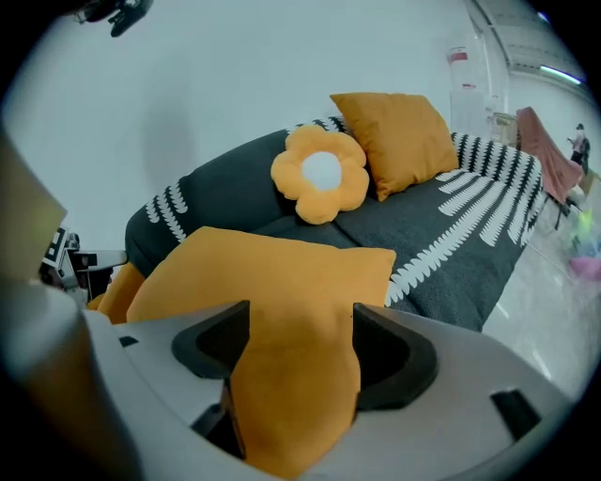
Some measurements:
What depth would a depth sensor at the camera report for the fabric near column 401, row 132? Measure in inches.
Approx. 12.7 inches.
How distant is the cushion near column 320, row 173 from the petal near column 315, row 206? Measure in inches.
Approx. 3.8 inches.
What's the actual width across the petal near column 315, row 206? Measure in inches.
Approx. 4.8 inches.
